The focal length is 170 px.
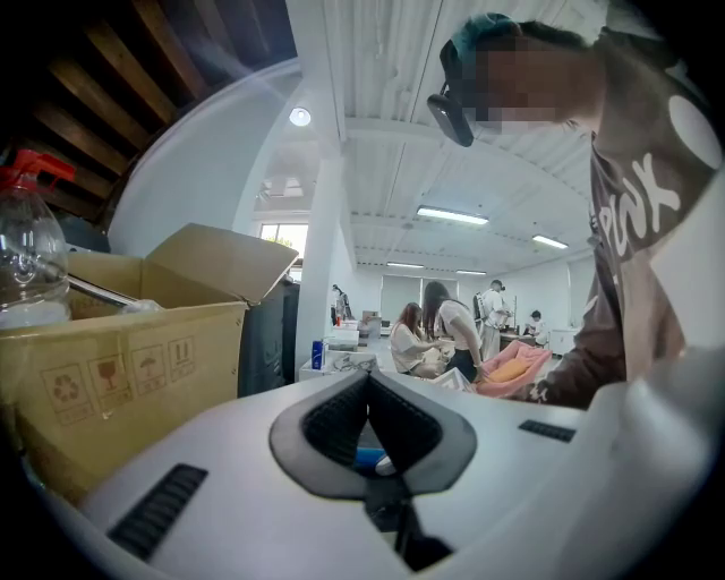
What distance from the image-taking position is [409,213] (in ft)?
8.819

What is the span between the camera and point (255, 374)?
790mm

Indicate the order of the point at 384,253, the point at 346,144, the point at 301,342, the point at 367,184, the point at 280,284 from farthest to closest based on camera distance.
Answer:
1. the point at 384,253
2. the point at 367,184
3. the point at 346,144
4. the point at 301,342
5. the point at 280,284

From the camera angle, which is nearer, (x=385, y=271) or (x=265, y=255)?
(x=265, y=255)

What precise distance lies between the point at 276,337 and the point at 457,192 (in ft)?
9.603

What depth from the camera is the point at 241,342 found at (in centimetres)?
76.6

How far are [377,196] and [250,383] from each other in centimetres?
289.1

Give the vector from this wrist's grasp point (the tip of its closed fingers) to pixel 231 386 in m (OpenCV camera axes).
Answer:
(-0.324, 0.185, 0.204)

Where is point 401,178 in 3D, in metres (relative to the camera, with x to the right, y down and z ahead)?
(0.536, -1.554, 2.161)

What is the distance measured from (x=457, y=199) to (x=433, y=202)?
39.2 cm

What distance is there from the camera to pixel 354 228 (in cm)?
354.0

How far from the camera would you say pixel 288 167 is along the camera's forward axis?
8.242ft

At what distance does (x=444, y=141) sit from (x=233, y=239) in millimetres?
1903

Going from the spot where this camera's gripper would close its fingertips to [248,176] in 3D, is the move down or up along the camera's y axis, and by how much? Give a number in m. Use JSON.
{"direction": "up", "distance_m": 0.532}

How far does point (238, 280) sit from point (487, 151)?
235.6 centimetres

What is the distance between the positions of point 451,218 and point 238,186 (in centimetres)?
264.1

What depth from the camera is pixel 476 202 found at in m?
2.348

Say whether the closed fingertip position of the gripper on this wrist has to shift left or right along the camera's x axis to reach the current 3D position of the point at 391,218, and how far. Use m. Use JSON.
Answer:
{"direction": "right", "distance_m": 0.538}

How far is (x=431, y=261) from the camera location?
4.216m

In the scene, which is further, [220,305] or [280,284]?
[280,284]

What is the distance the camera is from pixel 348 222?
10.305ft

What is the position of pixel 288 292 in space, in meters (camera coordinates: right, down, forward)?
(-0.664, 0.047, 1.432)

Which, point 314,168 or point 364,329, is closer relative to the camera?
point 314,168

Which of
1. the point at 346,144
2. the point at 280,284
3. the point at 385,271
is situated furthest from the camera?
the point at 385,271

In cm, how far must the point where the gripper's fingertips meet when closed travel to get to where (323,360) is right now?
95.8

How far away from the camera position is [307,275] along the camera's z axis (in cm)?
139.8

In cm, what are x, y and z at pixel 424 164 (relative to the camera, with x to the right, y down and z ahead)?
(77.3, -157.5, 184.8)
